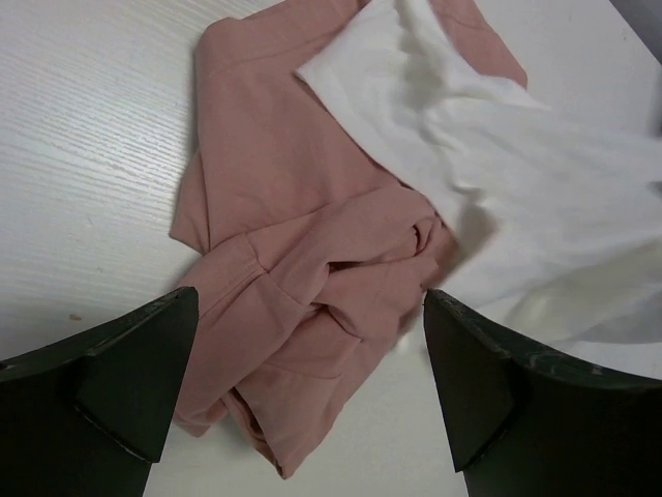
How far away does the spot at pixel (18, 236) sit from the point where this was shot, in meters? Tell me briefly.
0.215 meters from the camera.
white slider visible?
Nope
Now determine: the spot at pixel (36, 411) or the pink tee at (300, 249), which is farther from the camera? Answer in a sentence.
The pink tee at (300, 249) is further.
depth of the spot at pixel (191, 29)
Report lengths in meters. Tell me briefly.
Somewhere near 0.254 meters.
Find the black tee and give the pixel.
I can't spot any black tee.
